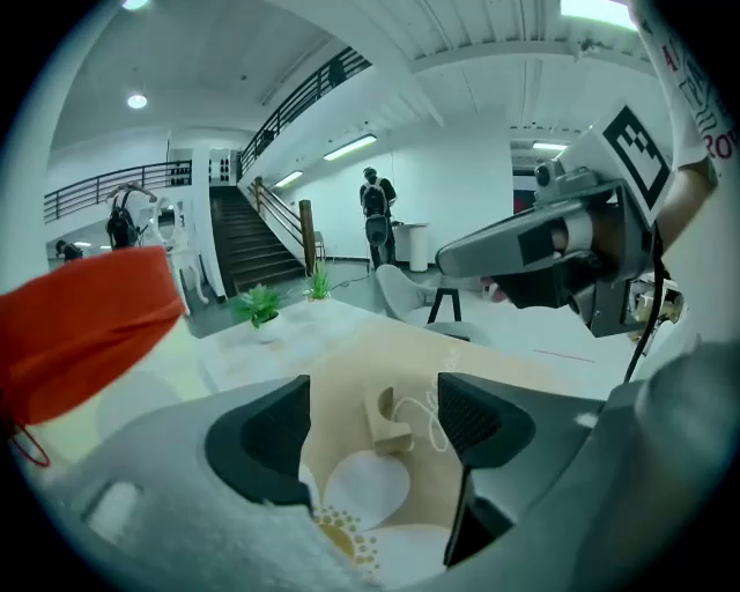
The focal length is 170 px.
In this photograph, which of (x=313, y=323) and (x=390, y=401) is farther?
(x=313, y=323)

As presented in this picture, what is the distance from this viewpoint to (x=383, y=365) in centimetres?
22.7

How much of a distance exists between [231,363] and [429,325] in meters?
0.891

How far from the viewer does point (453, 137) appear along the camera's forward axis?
1.990m

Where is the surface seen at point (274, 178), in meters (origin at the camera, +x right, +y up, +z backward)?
(-2.634, 3.024, -3.843)

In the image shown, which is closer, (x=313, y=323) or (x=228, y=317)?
(x=313, y=323)

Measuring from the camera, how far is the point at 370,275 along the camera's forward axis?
2.684 meters

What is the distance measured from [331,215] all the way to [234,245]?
2183 mm

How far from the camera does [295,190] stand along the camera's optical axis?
4277 mm

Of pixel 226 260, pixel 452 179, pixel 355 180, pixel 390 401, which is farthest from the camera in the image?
pixel 355 180

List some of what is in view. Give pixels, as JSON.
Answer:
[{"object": "container", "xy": [87, 328]}]

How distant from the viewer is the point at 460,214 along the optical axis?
2384 mm

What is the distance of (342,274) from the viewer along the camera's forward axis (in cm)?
282.3

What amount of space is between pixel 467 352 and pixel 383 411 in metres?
0.156

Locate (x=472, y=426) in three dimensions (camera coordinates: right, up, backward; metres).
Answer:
(0.040, -0.054, -0.054)

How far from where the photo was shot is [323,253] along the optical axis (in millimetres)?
4363

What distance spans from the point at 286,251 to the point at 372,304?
2.337m

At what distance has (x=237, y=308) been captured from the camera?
0.239 metres
